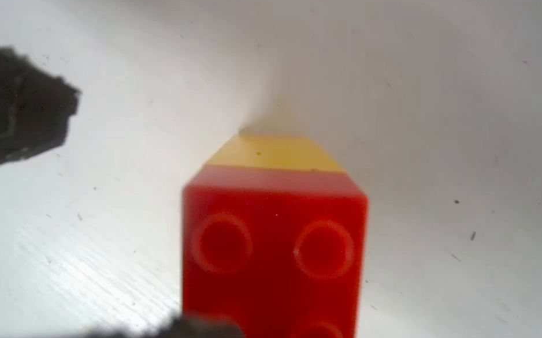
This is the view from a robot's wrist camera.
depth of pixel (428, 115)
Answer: 15.8 centimetres
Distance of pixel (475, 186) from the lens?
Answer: 16.1 centimetres
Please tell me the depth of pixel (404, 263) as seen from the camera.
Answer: 16.3 centimetres
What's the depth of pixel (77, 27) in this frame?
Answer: 15.0 centimetres
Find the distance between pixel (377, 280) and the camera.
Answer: 16.3 centimetres
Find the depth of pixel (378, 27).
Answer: 15.4 centimetres
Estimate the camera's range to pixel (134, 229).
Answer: 15.7 centimetres
